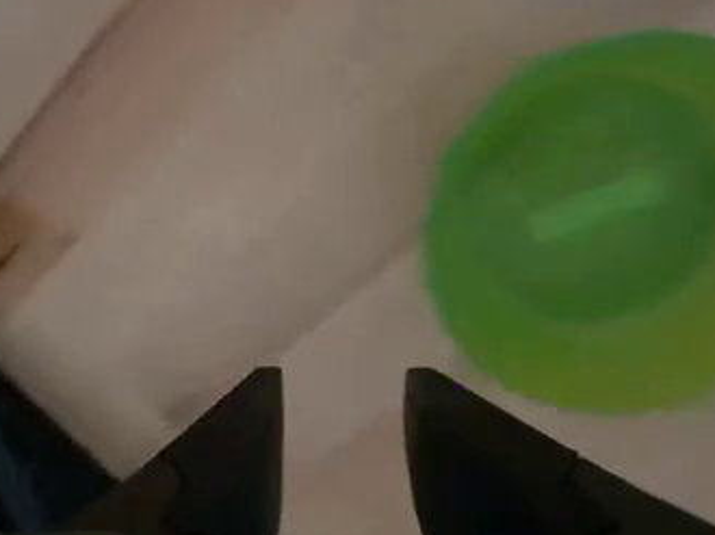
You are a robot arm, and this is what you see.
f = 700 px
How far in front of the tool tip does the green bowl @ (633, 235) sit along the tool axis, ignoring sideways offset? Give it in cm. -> About 15.4 cm.
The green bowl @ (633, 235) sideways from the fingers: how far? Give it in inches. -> Close to 4.7 in to the right.
